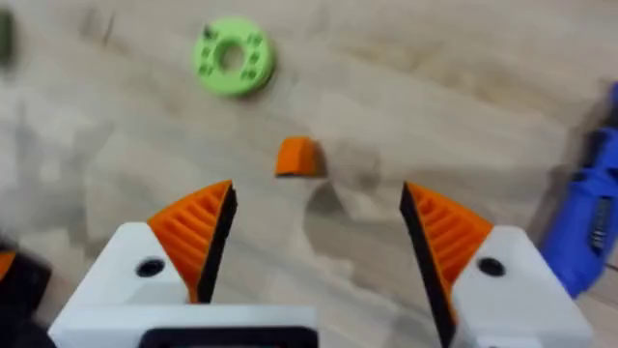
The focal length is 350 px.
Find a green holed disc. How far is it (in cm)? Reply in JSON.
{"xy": [230, 32], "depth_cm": 39.0}
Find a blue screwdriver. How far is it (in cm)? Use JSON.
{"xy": [577, 245], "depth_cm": 29.8}
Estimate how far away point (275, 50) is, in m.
0.400
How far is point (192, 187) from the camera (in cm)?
40.8
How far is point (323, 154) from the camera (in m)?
0.382
